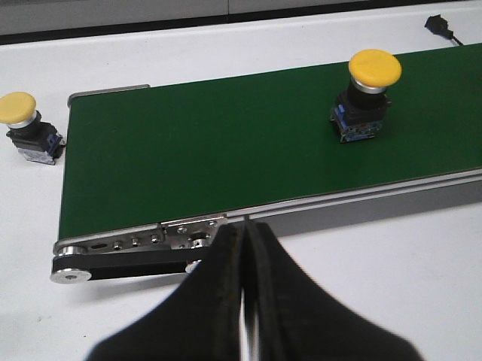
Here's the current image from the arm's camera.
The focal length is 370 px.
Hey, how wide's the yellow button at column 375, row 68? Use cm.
Best guess: 3.8 cm.
